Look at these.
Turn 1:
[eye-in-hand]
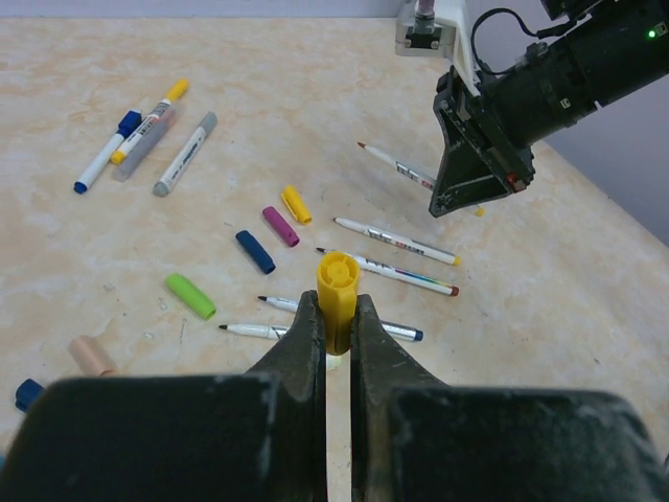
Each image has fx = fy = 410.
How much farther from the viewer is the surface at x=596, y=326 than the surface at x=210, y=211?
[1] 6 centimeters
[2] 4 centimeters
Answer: 1
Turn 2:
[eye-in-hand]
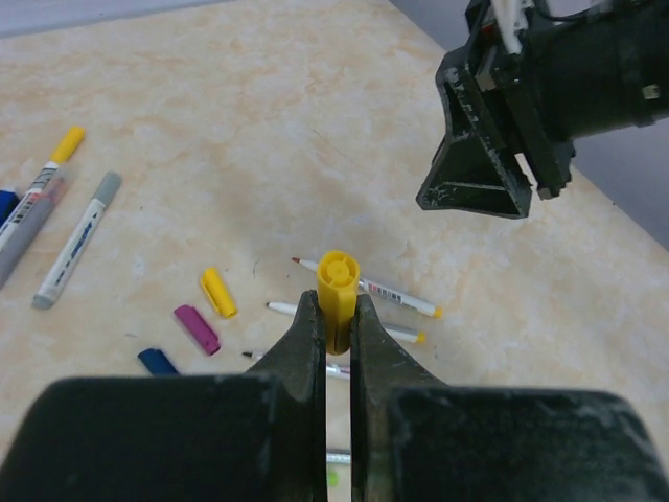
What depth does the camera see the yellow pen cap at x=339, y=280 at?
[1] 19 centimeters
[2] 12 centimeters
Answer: 2
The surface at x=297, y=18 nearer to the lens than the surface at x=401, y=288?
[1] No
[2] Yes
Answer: 1
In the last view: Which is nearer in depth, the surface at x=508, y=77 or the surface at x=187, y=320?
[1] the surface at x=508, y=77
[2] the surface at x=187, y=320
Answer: 1
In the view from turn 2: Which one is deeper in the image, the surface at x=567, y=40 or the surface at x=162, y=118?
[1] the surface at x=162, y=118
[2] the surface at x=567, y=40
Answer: 1
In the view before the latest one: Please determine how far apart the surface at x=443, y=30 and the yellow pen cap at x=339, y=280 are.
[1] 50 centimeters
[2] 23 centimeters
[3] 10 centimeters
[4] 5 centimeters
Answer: 2
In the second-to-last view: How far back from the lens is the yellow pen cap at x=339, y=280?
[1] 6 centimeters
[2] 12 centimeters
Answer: 2
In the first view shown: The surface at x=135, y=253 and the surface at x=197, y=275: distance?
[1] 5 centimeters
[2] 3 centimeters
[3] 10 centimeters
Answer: 1
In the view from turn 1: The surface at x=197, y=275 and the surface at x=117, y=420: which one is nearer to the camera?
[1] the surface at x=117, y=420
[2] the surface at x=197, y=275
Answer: 1
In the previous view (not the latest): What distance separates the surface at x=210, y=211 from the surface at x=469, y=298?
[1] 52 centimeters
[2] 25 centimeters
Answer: 2
